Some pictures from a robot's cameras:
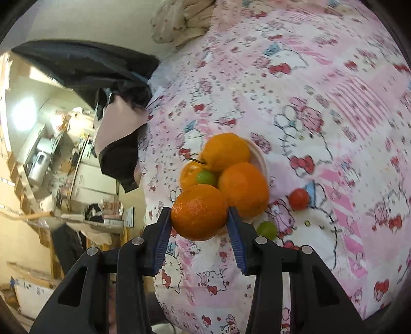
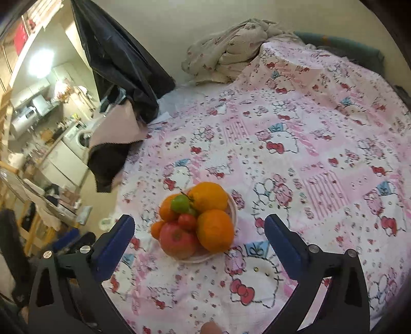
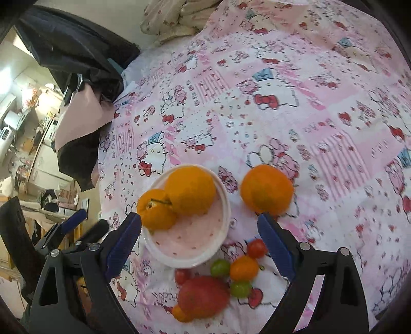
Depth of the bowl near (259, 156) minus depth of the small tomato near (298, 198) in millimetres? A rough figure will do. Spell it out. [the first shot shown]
seventy-five millimetres
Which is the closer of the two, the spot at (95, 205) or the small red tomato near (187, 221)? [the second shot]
the small red tomato near (187, 221)
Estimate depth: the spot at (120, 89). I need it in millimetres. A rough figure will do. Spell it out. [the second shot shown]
eight hundred forty-one millimetres
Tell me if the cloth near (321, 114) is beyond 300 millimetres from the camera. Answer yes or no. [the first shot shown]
no
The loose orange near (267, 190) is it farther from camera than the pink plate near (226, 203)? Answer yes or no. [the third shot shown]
no
